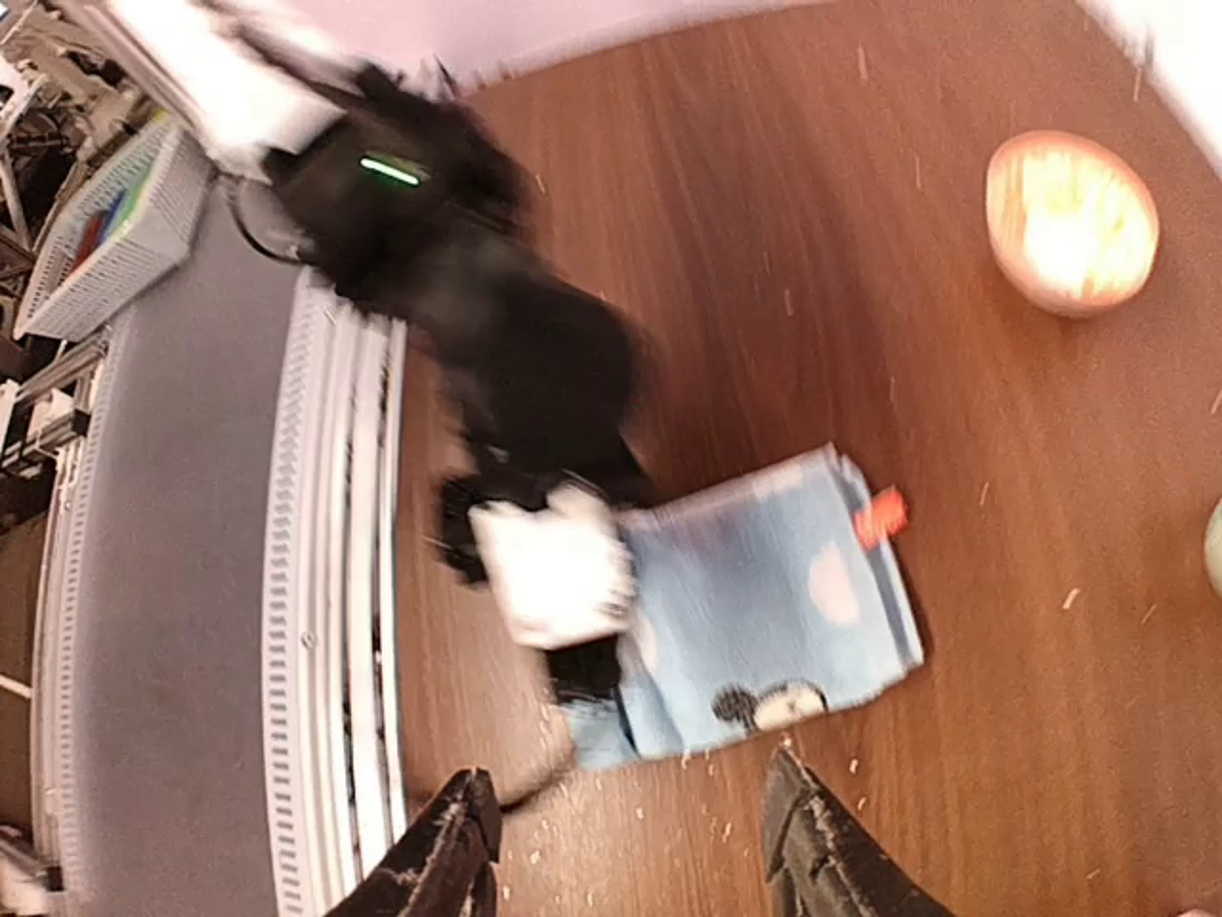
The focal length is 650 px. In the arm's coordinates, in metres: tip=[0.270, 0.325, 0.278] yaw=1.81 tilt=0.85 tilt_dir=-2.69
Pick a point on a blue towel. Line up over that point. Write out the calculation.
Blue towel: pixel (770, 625)
Going straight down, the gripper lands at: (741, 740)
Error right in the image ≈ 0.019 m
Error up in the image ≈ 0.061 m
Image right, in the arm's axes = (cos(yaw), sin(yaw)) = (cos(1.81), sin(1.81)) = (-0.237, 0.972)
Image up, in the arm's axes = (-sin(yaw), cos(yaw)) = (-0.972, -0.237)
Move = error right × image right + error up × image up = 0.019 × (-0.237, 0.972) + 0.061 × (-0.972, -0.237) = (-0.064, 0.004) m
New position = tip + move = (0.270, 0.325) + (-0.064, 0.004) = (0.206, 0.329) m
Distance to move = √((-0.064)² + 0.004²) = 0.064 m
Lined up already (within 0.02 m)? 0.064 ≥ 0.02, so no
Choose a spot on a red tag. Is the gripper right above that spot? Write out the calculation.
Red tag: pixel (884, 516)
Going straight down, the gripper lands at: (741, 740)
Error right in the image ≈ 0.086 m
Error up in the image ≈ 0.111 m
Image right, in the arm's axes = (cos(yaw), sin(yaw)) = (cos(1.81), sin(1.81)) = (-0.237, 0.972)
Image up, in the arm's axes = (-sin(yaw), cos(yaw)) = (-0.972, -0.237)
Move = error right × image right + error up × image up = 0.086 × (-0.237, 0.972) + 0.111 × (-0.972, -0.237) = (-0.128, 0.057) m
New position = tip + move = (0.270, 0.325) + (-0.128, 0.057) = (0.142, 0.382) m
Distance to move = √((-0.128)² + 0.057²) = 0.140 m
Lined up (within 0.02 m)? 0.140 ≥ 0.02, so no
